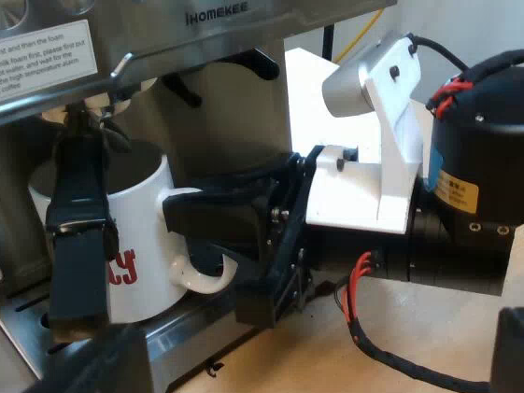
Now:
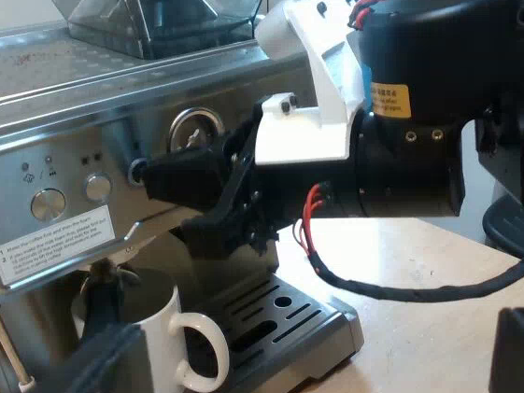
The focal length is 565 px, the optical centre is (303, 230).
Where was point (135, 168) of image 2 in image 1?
out of view
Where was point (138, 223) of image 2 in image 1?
[131, 55]
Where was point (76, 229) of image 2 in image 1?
[42, 49]
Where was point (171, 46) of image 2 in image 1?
out of view
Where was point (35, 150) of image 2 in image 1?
out of view
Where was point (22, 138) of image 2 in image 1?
out of view
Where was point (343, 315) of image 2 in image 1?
hidden
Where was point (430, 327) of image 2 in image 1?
hidden
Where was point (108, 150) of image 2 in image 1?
out of view
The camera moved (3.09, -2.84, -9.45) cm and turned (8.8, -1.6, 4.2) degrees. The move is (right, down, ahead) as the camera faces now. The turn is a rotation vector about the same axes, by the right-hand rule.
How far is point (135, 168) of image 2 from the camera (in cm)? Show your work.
In image 1: out of view, so can't triangulate
Estimated depth: about 35.4 cm
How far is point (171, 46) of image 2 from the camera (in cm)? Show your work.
In image 1: out of view, so can't triangulate
Estimated depth: about 41.3 cm
